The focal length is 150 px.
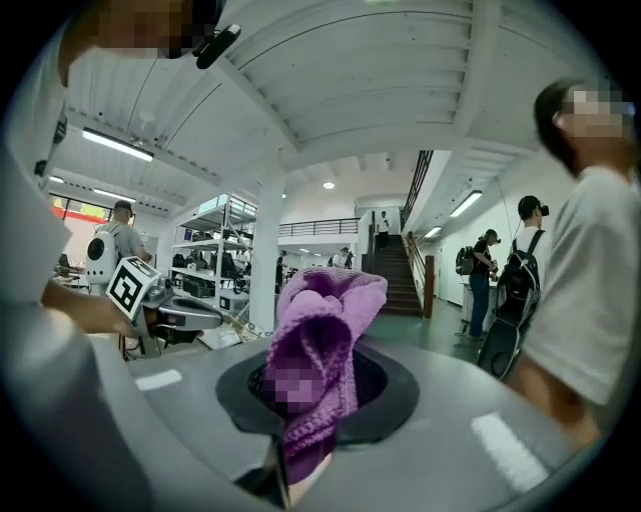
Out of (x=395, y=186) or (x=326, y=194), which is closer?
(x=395, y=186)

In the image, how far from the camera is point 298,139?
5.693 feet

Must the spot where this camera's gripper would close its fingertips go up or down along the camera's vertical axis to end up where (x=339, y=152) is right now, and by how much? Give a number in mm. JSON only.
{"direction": "up", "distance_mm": 1354}

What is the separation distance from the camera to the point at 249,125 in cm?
143.5

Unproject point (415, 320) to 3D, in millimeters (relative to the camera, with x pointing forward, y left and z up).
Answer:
(2519, -1837, -1236)

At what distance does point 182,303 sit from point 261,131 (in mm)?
2248

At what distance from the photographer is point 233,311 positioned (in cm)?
164.9

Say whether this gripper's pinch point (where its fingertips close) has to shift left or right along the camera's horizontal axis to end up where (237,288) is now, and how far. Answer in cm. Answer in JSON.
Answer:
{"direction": "left", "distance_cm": 102.3}

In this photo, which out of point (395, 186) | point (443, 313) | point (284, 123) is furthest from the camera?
point (395, 186)

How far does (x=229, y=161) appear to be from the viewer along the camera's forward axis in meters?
2.094

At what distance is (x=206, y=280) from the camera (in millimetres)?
2107

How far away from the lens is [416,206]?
346.6 cm

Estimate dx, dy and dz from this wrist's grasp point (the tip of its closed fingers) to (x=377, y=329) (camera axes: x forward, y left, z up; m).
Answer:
(2.089, -0.914, -1.111)

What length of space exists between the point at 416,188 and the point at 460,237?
6.151 ft

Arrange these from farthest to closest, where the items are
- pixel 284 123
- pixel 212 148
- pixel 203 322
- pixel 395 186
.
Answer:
pixel 395 186
pixel 212 148
pixel 284 123
pixel 203 322

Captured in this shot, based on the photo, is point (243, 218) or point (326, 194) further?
point (326, 194)

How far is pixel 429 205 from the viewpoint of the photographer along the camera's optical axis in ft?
9.112

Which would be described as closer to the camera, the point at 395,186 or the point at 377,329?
the point at 377,329

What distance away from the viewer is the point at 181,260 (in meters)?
4.108

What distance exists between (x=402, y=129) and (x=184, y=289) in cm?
393.8

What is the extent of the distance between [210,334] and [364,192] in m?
7.994

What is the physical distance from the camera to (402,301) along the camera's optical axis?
320.5 centimetres

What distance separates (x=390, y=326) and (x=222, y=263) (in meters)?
2.641

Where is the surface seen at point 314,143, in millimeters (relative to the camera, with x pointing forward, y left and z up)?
(1732, 70, 1512)

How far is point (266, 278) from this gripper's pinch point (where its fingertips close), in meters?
1.925

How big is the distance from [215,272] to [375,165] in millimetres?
7656

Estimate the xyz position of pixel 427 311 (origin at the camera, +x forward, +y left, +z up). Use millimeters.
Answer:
(2637, -2204, -1130)
